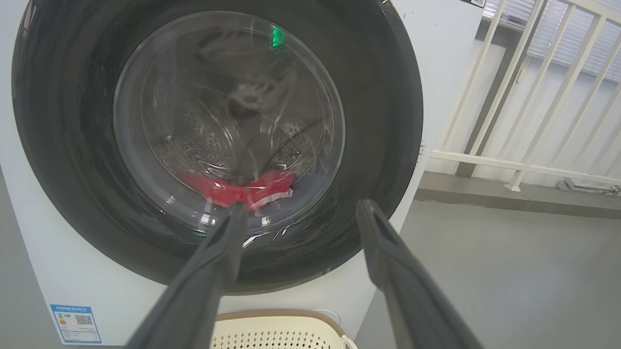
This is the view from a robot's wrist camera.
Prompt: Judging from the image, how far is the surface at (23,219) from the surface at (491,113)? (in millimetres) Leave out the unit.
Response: 1593

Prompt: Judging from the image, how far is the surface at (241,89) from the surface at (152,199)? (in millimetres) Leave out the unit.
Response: 210

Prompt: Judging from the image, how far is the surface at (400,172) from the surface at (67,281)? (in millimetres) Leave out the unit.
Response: 548

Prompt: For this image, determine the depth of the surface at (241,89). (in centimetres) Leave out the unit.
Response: 38.5

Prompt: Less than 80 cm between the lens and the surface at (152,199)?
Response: yes

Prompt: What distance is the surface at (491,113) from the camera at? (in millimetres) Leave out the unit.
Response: 1278

